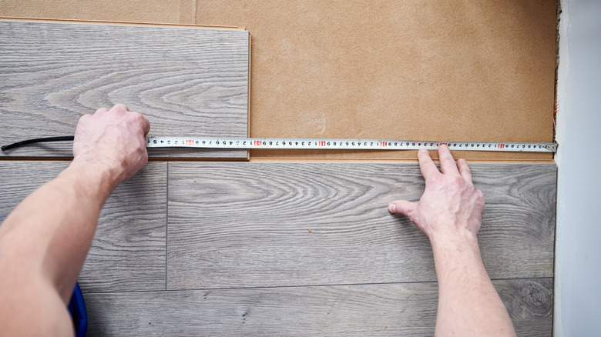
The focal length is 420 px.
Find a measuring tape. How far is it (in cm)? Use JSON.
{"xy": [350, 145], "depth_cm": 69.6}
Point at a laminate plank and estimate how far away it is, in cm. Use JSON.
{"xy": [340, 224], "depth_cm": 68.3}
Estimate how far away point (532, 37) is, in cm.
72.9
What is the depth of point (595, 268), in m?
0.679
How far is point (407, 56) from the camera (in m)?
0.710
